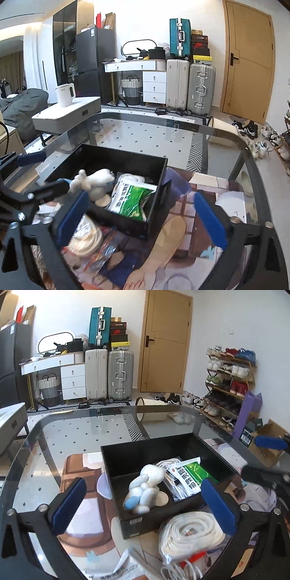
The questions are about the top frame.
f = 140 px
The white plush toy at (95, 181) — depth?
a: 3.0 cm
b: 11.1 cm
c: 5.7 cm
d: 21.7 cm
d

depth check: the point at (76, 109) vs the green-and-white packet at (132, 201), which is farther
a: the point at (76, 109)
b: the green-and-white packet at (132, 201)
a

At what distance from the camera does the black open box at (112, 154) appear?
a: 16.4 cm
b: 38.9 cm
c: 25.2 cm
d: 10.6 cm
c

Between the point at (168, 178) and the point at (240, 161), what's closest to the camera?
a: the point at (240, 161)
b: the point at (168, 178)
b

